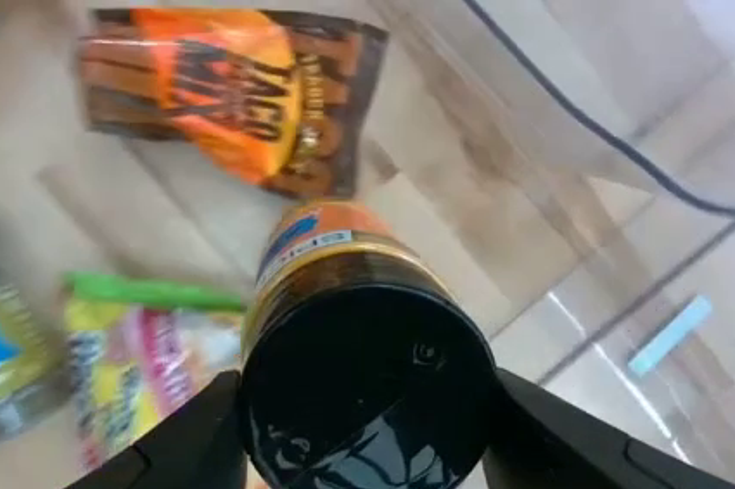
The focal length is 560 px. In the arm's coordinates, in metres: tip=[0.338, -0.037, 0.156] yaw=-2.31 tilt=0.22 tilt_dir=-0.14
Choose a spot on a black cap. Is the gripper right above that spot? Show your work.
Black cap: at (367, 405)
Spot straight below the gripper: (374, 404)
Offset right in the picture ≈ 0.000 m
Offset up in the picture ≈ 0.005 m
Picture right, in the arm's axes = (cos(yaw), sin(yaw)) = (cos(-2.31), sin(-2.31)) = (-0.674, -0.739)
Picture up, in the arm's axes = (-sin(yaw), cos(yaw)) = (0.739, -0.674)
Move = offset right · picture right + offset up · picture up = 0.000 · (-0.674, -0.739) + 0.005 · (0.739, -0.674) = (0.004, -0.003) m
Target = tip + move = (0.338, -0.037) + (0.004, -0.003) = (0.342, -0.040) m
Length of the move = √(0.004² + (-0.003)²) = 0.005 m
Lined up (within 0.02 m)? 0.005 < 0.02, so yes
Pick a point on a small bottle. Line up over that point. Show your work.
Small bottle: at (332, 249)
Spot straight below the gripper: (374, 404)
Offset right in the picture ≈ -0.009 m
Offset up in the picture ≈ 0.029 m
Picture right, in the arm's axes = (cos(yaw), sin(yaw)) = (cos(-2.31), sin(-2.31)) = (-0.674, -0.739)
Picture up, in the arm's axes = (-sin(yaw), cos(yaw)) = (0.739, -0.674)
Move = offset right · picture right + offset up · picture up = -0.009 · (-0.674, -0.739) + 0.029 · (0.739, -0.674) = (0.027, -0.013) m
Target = tip + move = (0.338, -0.037) + (0.027, -0.013) = (0.365, -0.050) m
Length of the move = √(0.027² + (-0.013)²) = 0.030 m
Lined up already (within 0.02 m)? 0.030 ≥ 0.02, so no
